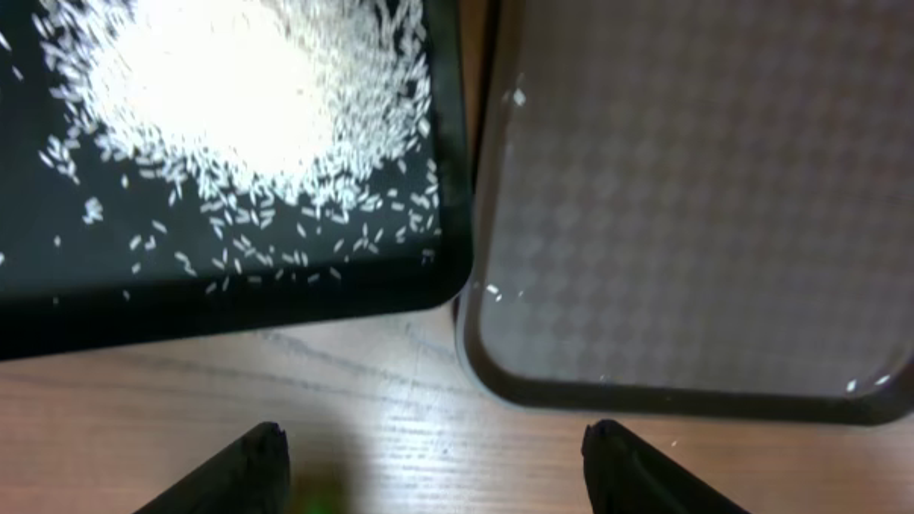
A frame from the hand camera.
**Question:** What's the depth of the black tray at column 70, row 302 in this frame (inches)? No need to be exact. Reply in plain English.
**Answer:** Close to 9 inches.

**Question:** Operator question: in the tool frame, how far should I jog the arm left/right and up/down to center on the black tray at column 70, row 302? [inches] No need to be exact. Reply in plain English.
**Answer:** The sideways and vertical offset from the gripper's axis to the black tray at column 70, row 302 is 7 inches to the left and 2 inches down.

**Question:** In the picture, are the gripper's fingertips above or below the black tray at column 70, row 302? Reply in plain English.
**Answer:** The gripper's fingertips appear below the black tray at column 70, row 302 in the picture.

